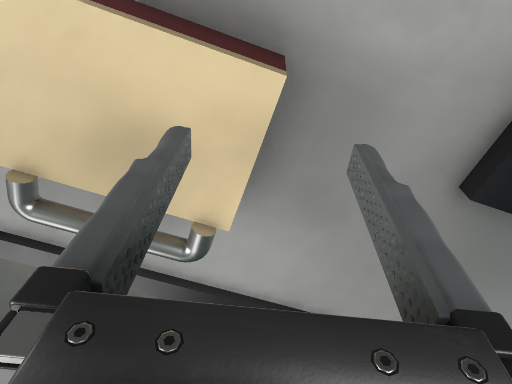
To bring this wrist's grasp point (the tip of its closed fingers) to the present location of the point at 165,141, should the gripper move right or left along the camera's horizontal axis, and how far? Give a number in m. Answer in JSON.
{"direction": "left", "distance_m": 0.048}

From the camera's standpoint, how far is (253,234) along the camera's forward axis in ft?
1.152

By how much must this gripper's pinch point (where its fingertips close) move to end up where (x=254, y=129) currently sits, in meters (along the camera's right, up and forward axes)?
(-0.009, 0.021, 0.052)

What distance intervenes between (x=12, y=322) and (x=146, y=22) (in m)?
0.181

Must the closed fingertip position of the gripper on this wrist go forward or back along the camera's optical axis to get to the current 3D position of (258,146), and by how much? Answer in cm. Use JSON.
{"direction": "forward", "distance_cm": 5.8}

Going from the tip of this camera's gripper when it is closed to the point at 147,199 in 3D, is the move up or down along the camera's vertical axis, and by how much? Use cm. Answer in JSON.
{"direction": "down", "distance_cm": 2.4}

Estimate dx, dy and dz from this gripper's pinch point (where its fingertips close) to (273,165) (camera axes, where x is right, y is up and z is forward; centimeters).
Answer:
(0.9, 0.4, 13.8)

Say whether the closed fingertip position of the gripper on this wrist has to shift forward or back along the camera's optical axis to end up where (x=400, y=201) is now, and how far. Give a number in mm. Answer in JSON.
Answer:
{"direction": "back", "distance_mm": 48}

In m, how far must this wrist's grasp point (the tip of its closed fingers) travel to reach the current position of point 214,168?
0.079

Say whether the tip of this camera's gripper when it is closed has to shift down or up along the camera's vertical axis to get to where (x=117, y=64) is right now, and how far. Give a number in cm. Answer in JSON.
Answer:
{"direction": "up", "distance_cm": 5.7}

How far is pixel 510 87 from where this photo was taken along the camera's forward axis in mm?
256

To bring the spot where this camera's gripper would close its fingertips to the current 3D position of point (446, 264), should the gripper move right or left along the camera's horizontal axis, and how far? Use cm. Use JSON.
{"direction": "right", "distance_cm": 4.6}

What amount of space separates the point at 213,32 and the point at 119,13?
0.068 m

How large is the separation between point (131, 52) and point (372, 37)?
0.558 ft

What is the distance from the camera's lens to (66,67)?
20.3 cm

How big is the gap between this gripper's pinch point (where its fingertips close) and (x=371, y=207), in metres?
0.060

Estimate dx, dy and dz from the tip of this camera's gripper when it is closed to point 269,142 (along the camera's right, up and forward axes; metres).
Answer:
(0.005, 0.023, 0.126)

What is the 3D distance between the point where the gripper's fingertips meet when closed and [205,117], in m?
0.070

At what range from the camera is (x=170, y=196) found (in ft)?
0.433

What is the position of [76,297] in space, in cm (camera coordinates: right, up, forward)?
(-3.4, -2.0, 6.2)
